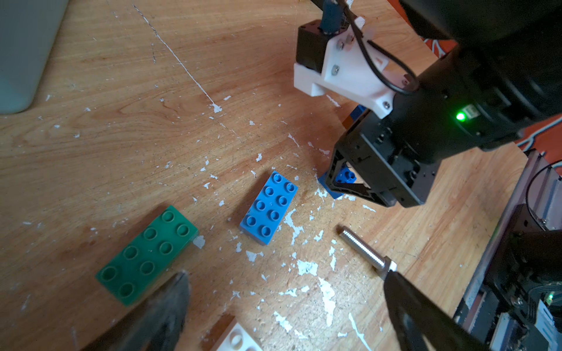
Input: Reading the objects left to right like words in a sentence, does the light blue brick located at x=264, y=216 come before or after the grey metal bolt located at x=383, y=263?
Output: Before
Input: Reading the objects left to right like words in a sentence, does the grey metal bolt located at x=383, y=263 come after or before the green brick located at x=139, y=263?
Output: After
